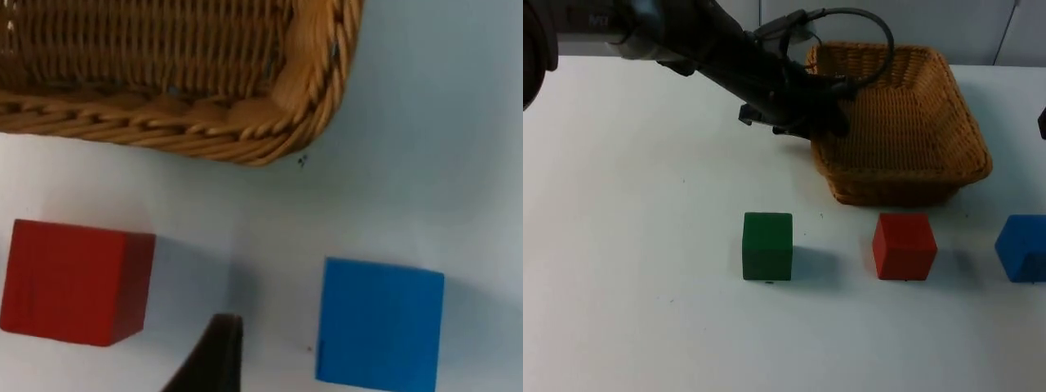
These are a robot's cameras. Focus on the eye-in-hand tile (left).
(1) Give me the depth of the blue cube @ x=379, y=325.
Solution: Roughly 23.5 cm from the viewpoint.
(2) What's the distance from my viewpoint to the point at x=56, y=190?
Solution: 30.3 cm, roughly.
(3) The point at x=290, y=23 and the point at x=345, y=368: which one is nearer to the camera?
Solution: The point at x=345, y=368 is in front.
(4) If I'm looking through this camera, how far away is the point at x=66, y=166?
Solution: About 30.4 cm from the camera.
